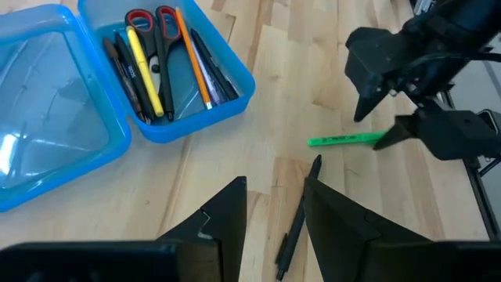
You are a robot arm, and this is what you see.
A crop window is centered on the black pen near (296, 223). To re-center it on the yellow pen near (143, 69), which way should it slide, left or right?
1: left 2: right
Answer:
1
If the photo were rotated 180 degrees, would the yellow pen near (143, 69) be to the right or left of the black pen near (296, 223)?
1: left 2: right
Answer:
2
